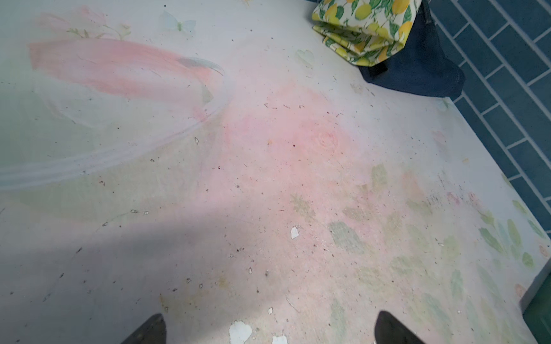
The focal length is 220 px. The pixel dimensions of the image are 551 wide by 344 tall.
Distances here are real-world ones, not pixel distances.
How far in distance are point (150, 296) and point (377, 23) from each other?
1.499 ft

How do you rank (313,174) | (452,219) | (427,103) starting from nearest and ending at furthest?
(313,174)
(452,219)
(427,103)

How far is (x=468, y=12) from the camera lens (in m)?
0.540

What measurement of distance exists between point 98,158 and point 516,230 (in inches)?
25.08

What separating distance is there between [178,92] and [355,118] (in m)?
0.252

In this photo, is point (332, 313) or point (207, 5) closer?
point (332, 313)

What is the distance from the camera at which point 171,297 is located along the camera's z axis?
156 mm

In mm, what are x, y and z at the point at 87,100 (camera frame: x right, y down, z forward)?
(-171, -60, 197)

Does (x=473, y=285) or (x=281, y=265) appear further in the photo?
(x=473, y=285)

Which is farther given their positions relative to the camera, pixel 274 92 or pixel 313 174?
pixel 274 92

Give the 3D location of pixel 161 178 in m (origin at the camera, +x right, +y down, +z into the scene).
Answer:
(-0.102, 0.006, 0.192)

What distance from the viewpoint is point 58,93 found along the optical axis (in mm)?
191

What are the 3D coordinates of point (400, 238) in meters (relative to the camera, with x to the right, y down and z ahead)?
(0.159, 0.080, 0.272)

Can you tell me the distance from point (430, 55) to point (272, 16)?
0.329 meters

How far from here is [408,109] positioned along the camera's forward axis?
1.400 feet

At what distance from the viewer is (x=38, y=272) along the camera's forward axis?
135 mm

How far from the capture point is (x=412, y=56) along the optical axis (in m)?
0.429

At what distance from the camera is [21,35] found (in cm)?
20.1

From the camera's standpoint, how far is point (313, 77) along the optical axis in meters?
0.350

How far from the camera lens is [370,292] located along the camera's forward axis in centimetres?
22.2

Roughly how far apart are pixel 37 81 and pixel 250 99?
7.71 inches

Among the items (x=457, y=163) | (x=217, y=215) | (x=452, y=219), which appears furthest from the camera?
(x=457, y=163)

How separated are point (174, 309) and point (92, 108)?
0.180 meters
